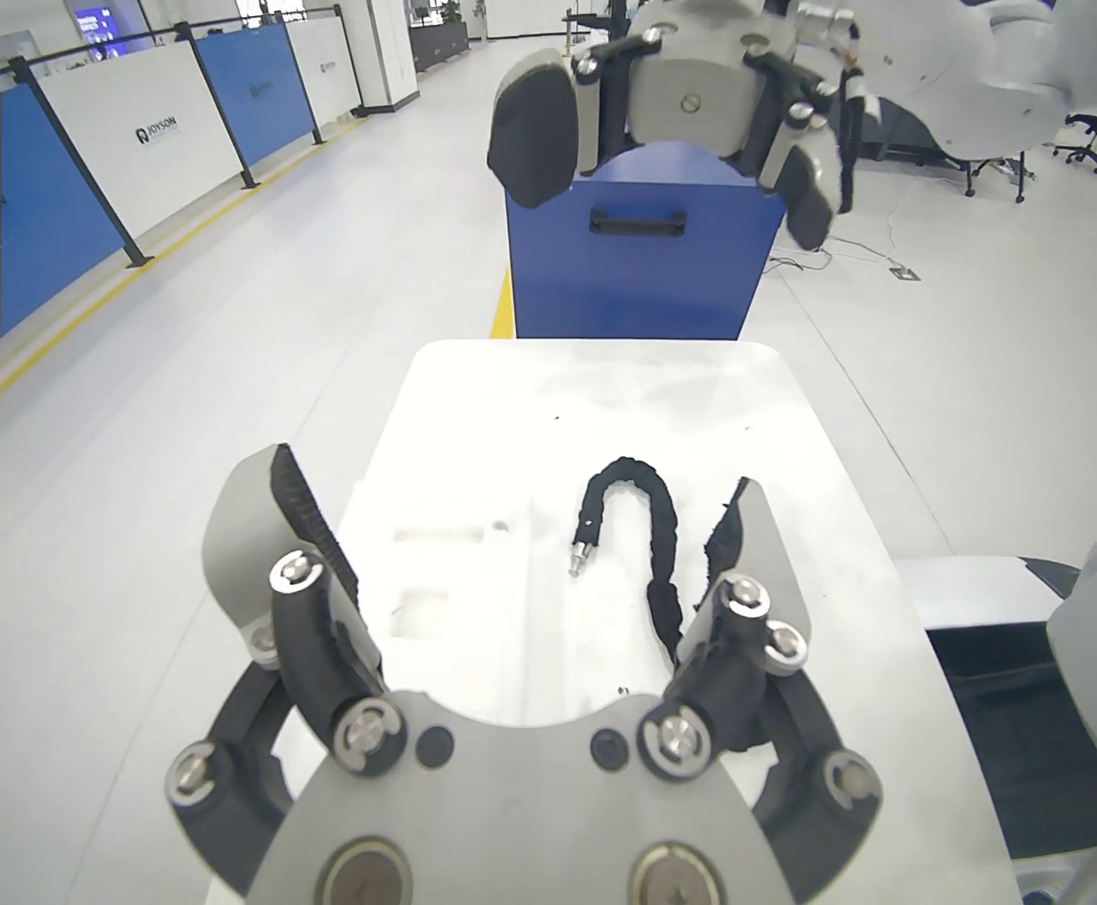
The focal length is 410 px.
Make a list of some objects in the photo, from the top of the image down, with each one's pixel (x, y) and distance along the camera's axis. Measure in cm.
1. white barrier panel: [505, 18], 509.7 cm
2. white barrier panel: [320, 50], 400.4 cm
3. blue barrier panel: [254, 78], 328.5 cm
4. white barrier panel: [147, 126], 251.1 cm
5. blue metal cabinet: [665, 240], 61.4 cm

